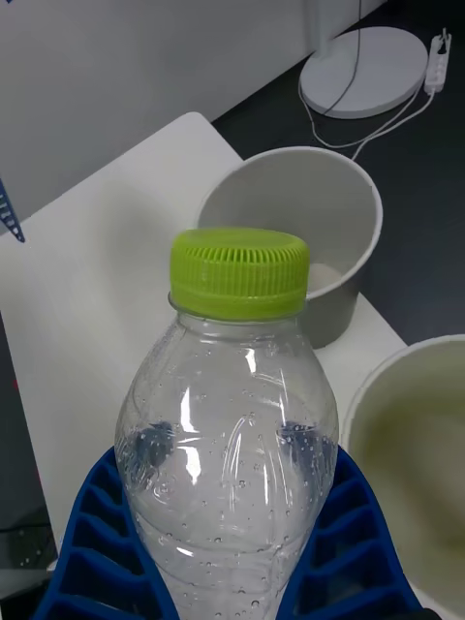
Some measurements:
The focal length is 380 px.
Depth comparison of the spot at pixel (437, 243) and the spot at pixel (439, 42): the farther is the spot at pixel (439, 42).
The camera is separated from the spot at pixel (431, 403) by 0.46 metres.
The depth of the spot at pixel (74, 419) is 0.65 metres.
